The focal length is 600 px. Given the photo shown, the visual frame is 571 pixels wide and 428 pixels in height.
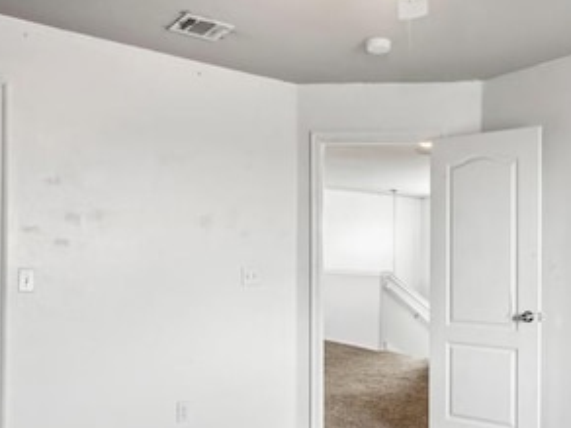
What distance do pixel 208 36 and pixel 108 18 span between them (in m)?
0.45

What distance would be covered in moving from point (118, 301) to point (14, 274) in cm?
49

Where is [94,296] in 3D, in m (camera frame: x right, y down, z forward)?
(-0.94, 0.43, 3.30)

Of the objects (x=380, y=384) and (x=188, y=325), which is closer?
(x=188, y=325)

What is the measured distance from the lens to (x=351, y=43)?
3.13 metres

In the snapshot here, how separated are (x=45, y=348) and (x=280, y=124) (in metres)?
1.80

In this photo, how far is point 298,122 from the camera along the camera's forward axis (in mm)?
3922

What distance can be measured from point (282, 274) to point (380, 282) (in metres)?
4.08

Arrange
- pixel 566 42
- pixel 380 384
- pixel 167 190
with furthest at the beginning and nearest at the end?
pixel 380 384
pixel 167 190
pixel 566 42

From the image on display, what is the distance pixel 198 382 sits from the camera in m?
3.55

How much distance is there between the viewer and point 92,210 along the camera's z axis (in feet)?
10.9

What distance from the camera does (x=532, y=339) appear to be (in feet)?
10.3

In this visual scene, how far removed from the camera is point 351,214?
9.33 metres

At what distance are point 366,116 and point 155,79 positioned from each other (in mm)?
1237

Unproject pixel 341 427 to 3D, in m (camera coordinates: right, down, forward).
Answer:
(0.39, 1.48, 4.10)

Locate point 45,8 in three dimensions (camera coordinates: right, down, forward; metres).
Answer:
(-1.02, -0.90, 3.02)

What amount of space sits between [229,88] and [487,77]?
1545 mm

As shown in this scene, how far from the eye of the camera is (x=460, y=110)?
3673mm

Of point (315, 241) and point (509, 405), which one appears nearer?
point (509, 405)

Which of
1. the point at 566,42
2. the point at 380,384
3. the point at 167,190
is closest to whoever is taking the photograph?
the point at 566,42

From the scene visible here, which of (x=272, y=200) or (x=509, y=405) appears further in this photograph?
(x=272, y=200)

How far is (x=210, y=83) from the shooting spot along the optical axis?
367 cm

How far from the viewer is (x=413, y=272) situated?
998 cm
